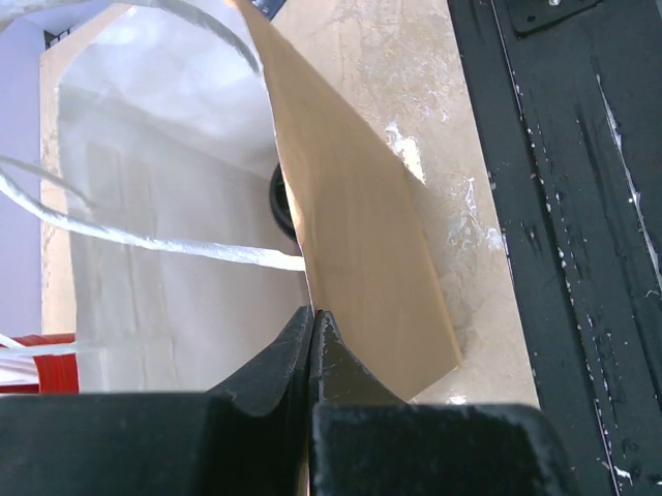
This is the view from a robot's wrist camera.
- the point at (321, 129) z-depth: 18.9 cm
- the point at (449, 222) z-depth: 38.2 cm
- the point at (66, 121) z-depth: 20.7 cm
